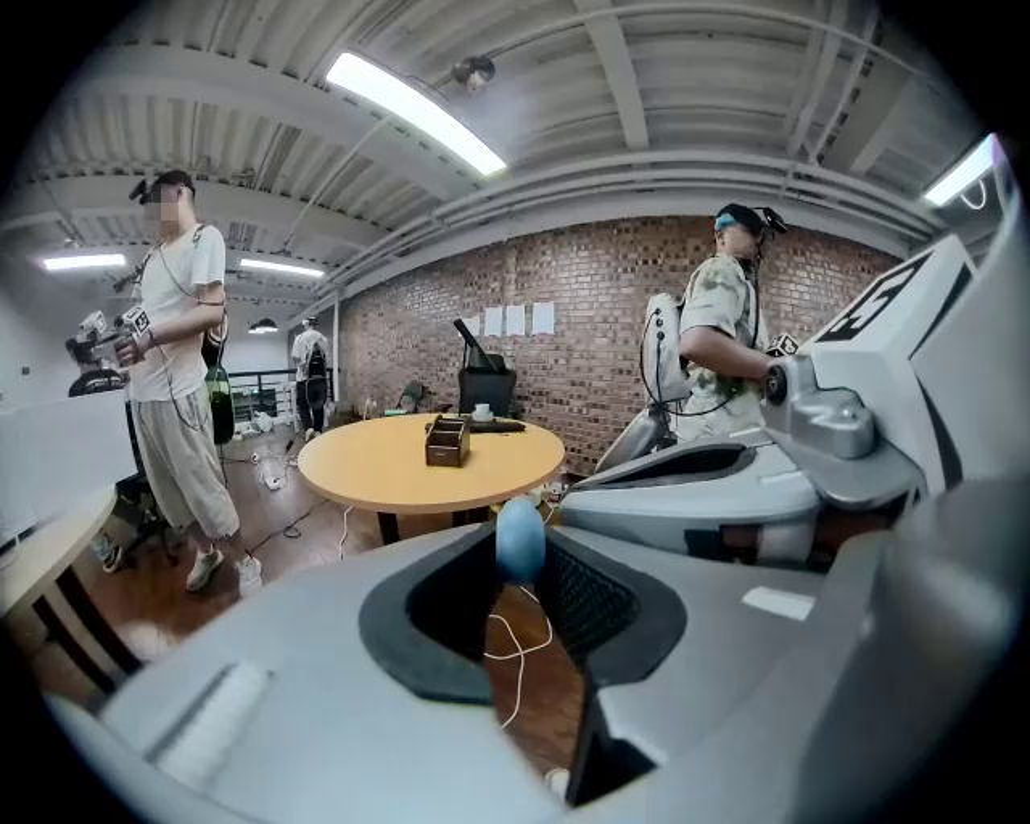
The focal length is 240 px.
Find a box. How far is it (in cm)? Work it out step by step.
Pixel: (446, 440)
Endpoints: (425, 440), (469, 440)
Apparent span = 469 - 425 = 44 px
Real span ≈ 13.2 cm
Depth = focal length × real span / apparent span = 240 × 13.2 / 44 = 72.0 cm
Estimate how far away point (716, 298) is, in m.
0.55
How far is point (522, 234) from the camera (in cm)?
215.5
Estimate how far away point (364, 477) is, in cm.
56.5
